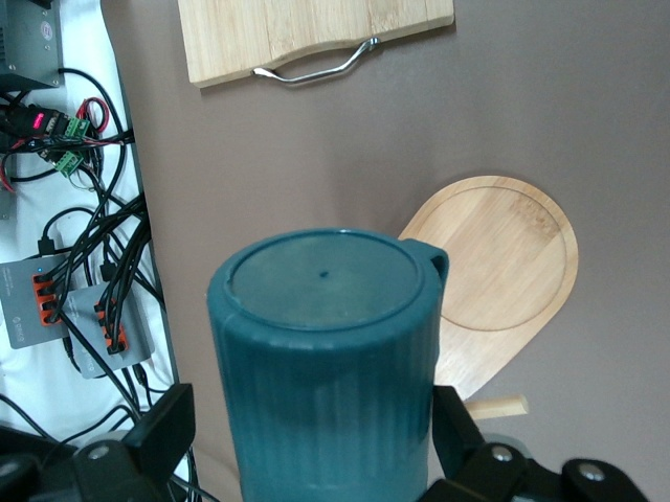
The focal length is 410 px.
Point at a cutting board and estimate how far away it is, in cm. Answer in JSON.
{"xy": [506, 235], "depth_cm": 32.7}
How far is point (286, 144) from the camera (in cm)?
37.7
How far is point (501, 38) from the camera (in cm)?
32.0
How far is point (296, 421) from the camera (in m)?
0.115
